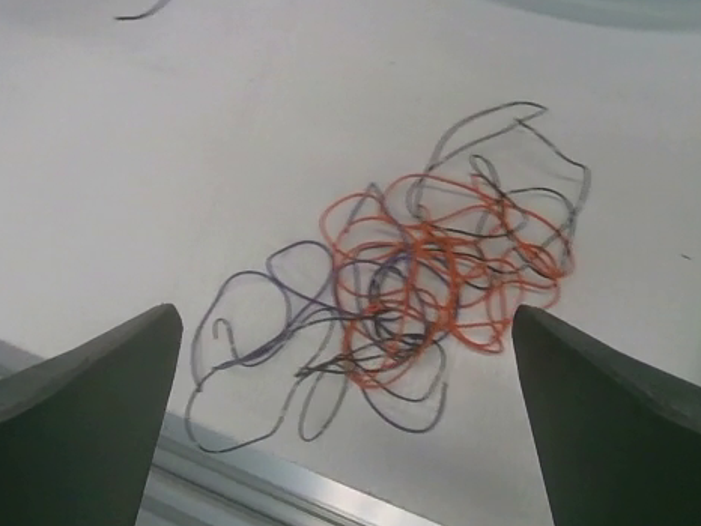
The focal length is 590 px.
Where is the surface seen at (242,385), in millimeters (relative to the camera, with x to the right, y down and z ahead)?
(-66, 75, 361)

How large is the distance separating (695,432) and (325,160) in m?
0.332

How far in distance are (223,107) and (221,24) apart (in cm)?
6.9

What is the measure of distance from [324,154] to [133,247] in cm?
14.4

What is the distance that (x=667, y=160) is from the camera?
349mm

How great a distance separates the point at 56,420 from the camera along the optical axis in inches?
3.54

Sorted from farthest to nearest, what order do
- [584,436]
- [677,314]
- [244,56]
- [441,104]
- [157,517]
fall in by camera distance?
1. [244,56]
2. [441,104]
3. [157,517]
4. [677,314]
5. [584,436]

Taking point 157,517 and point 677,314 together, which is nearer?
point 677,314

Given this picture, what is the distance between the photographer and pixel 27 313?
1.311ft

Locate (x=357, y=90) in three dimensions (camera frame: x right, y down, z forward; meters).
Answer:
(0.005, -0.117, 0.396)

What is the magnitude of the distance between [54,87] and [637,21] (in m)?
0.416

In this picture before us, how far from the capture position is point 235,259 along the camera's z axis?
1.253ft

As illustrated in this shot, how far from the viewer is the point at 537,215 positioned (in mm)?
353

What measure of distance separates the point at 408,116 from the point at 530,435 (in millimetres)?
210

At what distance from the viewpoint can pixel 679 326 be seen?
0.326m

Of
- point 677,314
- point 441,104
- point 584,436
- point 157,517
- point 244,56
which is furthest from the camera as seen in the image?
point 244,56

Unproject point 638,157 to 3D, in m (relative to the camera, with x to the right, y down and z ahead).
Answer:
(0.174, -0.064, 0.353)

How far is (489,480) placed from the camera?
1.068ft

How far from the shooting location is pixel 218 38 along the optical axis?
0.426 m

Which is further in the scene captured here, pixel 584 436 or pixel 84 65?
pixel 84 65

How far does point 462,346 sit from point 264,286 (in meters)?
0.128

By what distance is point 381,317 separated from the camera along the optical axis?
0.353 meters
